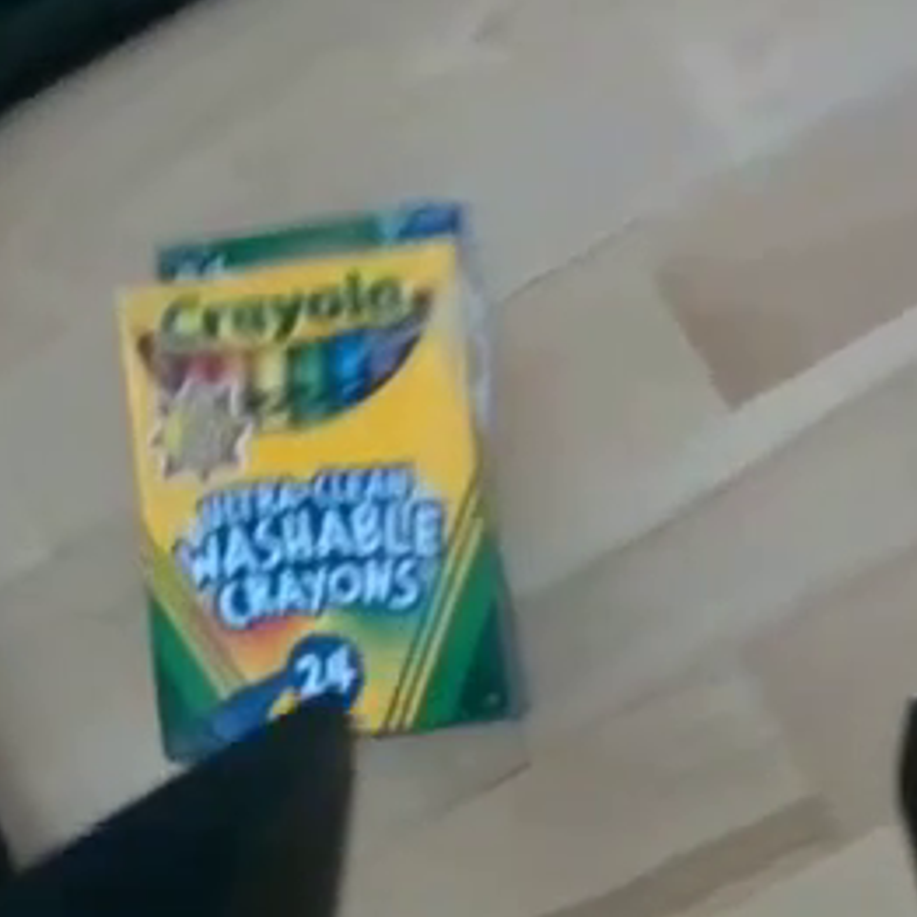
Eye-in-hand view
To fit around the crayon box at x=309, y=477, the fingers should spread 7 centimetres.
